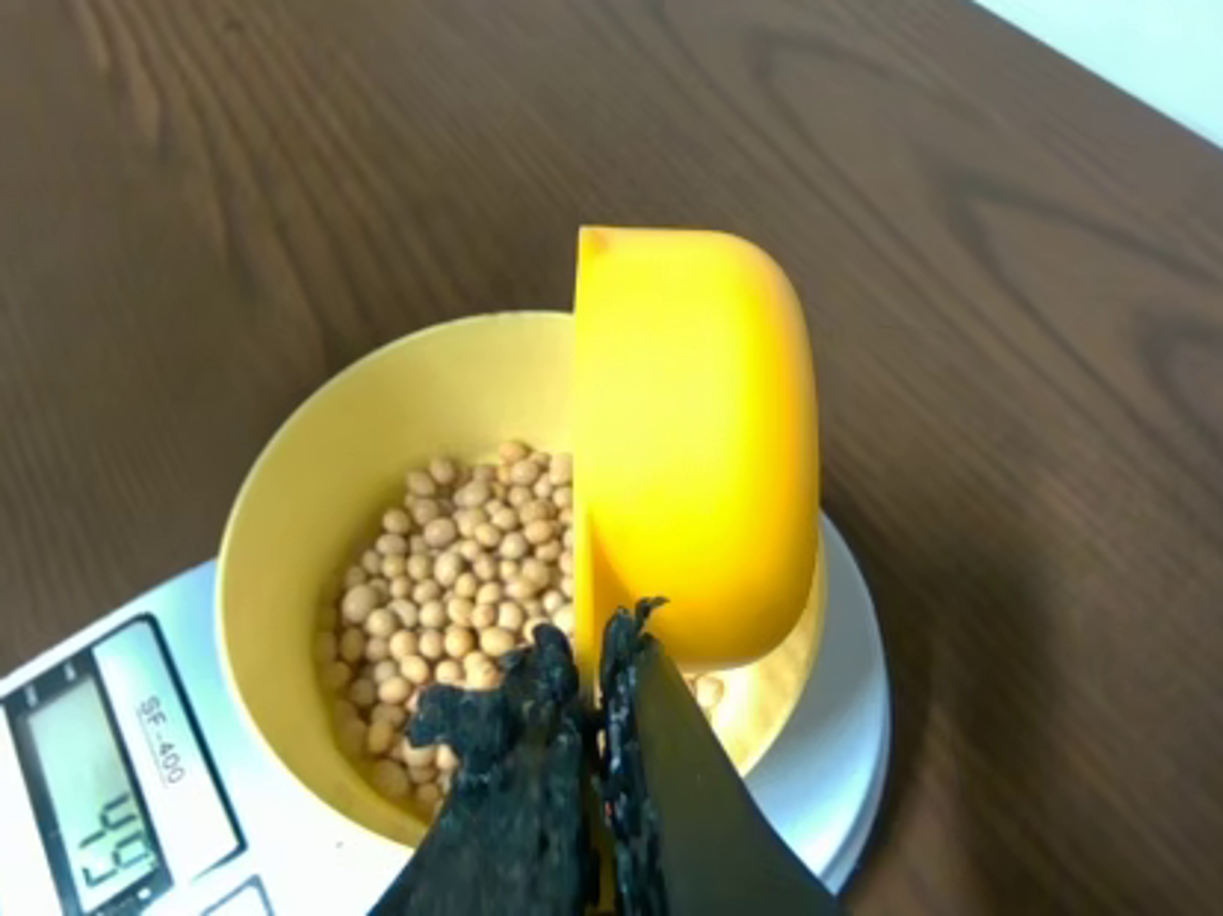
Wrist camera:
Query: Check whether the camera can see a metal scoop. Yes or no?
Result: No
